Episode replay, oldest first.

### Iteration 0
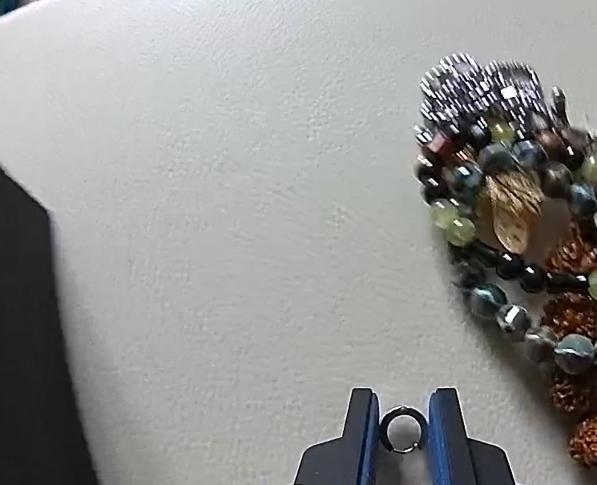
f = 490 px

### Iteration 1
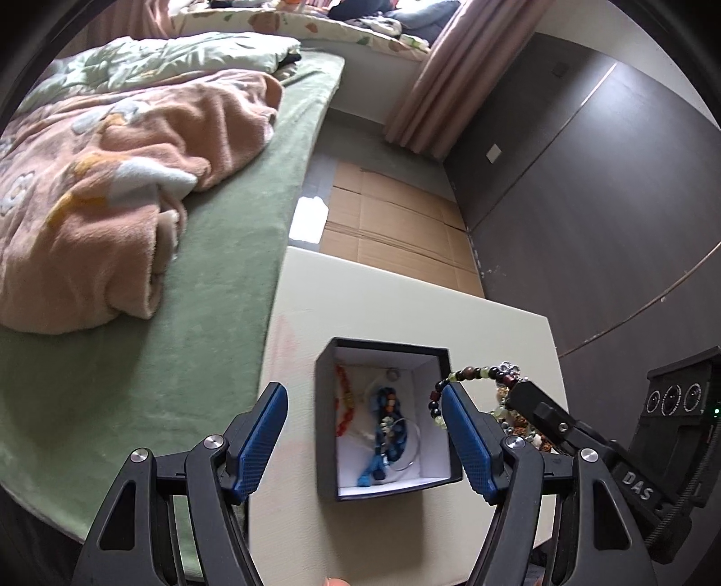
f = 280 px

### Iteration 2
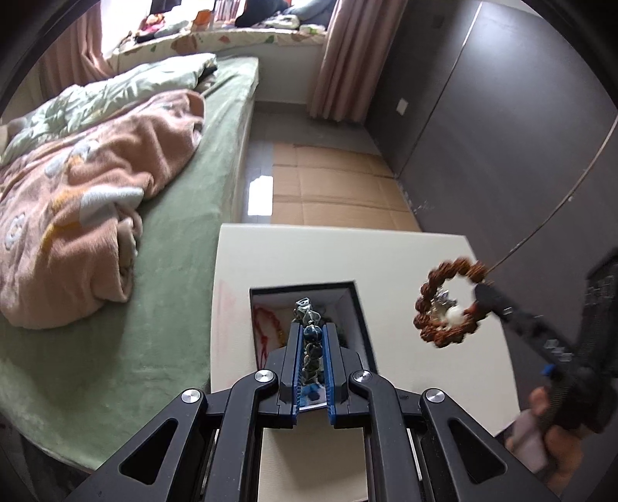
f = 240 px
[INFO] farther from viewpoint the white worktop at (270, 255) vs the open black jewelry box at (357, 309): The white worktop.
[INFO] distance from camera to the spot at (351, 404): 0.07 meters.
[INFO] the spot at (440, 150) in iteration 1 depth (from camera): 1.42 meters.
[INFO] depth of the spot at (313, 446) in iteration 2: 0.19 meters.
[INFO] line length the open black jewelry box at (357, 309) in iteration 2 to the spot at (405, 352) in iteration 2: 0.10 meters.
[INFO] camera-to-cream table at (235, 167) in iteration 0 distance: 0.15 meters.
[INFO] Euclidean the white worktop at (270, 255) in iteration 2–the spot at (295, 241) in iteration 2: 0.04 meters.
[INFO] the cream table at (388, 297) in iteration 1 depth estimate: 0.31 meters.
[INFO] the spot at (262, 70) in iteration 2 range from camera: 1.11 meters.
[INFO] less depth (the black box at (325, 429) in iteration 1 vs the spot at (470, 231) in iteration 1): The black box at (325, 429) in iteration 1.
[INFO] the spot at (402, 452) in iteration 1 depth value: 0.22 meters.
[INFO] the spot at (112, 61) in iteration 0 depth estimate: 0.17 meters.
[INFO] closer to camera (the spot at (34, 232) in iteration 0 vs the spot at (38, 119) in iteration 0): The spot at (34, 232) in iteration 0.
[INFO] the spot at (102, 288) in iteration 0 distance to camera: 0.14 meters.
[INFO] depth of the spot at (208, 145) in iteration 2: 0.41 meters.
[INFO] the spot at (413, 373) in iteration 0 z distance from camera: 0.13 meters.
